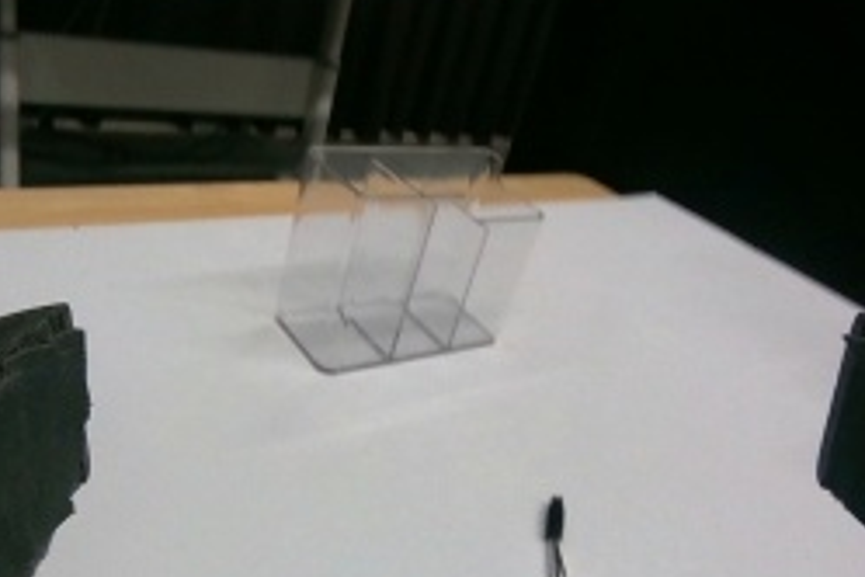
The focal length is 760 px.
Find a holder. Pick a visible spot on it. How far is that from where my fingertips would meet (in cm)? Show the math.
Where the fingertips would meet: at (446, 360), depth: about 11.4 cm
Holder: at (415, 231), depth: about 37.2 cm
Forward = object depth - fingertip depth = 37.2 - 11.4 = 25.8 cm
Right of the fingertips: about 0.6 cm
Down from the fingertips: about -4.6 cm
Distance = sqrt(forward^2 + right^2 + down^2) = sqrt(25.8^2 + 0.6^2 + (-4.6)^2) = 26.2 cm
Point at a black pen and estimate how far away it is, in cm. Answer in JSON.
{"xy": [557, 509], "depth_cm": 33.7}
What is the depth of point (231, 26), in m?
2.071
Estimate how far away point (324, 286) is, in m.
0.382
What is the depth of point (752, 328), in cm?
57.7
